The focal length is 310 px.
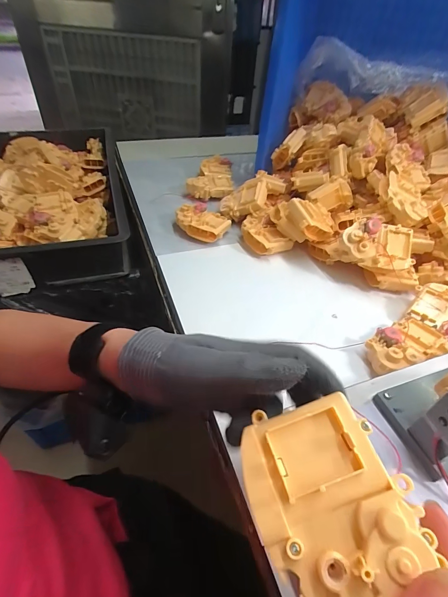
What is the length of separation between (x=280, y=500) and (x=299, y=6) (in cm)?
71.0

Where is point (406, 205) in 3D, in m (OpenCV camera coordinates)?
(0.272, -0.138, 0.466)

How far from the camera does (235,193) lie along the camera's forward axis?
57.6 cm

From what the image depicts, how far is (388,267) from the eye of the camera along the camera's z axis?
1.445 feet

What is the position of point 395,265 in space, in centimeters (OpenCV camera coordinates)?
(24.1, -4.6, 43.9)

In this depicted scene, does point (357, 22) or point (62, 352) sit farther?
point (357, 22)

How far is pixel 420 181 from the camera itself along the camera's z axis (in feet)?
1.759

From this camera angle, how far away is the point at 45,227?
0.532 metres

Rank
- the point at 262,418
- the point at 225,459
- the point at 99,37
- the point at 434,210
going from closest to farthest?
the point at 262,418 → the point at 225,459 → the point at 434,210 → the point at 99,37

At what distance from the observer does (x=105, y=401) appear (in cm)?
25.1

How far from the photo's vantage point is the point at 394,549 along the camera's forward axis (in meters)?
0.132

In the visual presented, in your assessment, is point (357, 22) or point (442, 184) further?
point (357, 22)

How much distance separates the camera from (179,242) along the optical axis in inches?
20.97

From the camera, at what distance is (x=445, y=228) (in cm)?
44.1

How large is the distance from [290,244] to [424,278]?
20.4 centimetres

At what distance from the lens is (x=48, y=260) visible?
0.485 m

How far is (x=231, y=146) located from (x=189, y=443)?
32.56 inches

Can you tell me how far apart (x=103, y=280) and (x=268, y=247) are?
289 millimetres

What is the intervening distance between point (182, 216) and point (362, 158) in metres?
0.326

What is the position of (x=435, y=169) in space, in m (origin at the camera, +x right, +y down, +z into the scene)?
(0.369, -0.225, 0.546)

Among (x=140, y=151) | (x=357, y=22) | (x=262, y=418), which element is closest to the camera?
(x=262, y=418)

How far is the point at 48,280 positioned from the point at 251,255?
0.336 meters

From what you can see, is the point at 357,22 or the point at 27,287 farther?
the point at 357,22
